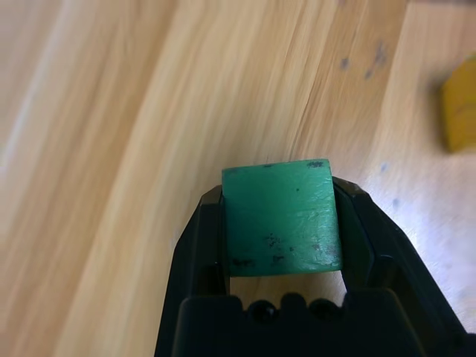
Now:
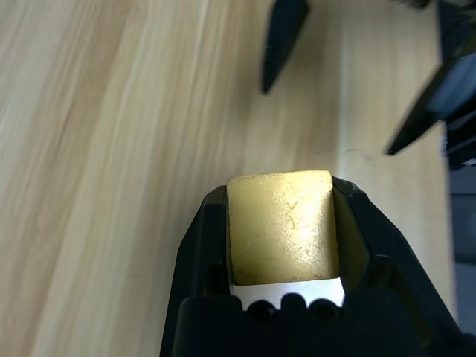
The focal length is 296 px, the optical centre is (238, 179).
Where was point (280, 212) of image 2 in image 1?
moved
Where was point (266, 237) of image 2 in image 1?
moved
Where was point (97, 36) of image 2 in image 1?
out of view
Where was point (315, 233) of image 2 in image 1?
moved
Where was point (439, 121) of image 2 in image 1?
out of view
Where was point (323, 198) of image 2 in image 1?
moved
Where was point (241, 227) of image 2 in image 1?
moved
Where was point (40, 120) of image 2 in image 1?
out of view
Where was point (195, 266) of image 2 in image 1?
on the gripper
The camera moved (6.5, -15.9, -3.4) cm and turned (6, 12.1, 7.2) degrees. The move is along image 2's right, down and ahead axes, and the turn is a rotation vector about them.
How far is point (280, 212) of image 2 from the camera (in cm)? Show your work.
In image 1: it moved, so can't triangulate
Depth ≈ 10.7 cm
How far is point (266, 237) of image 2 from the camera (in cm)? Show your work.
In image 1: it moved, so can't triangulate
Depth ≈ 10.6 cm
